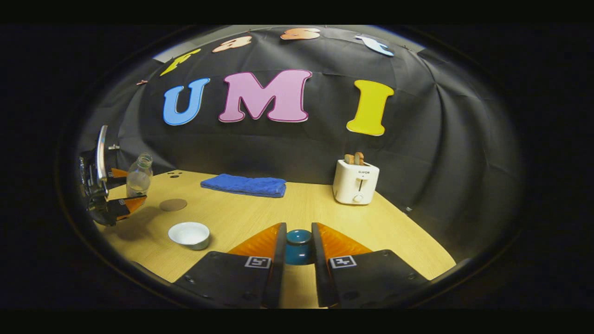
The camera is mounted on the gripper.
**how far is point (285, 87) from point (323, 197) in real life
Measure in m. Digits only.**
0.489

**how far is point (292, 101) from point (401, 207) in real life
Measure in m. Digits only.**
0.836

**how far is point (281, 79) from point (312, 163) in real life
Measure in m. Digits only.**
0.420

**What's the camera's distance to point (251, 224) (m)? Digits only.**
0.301

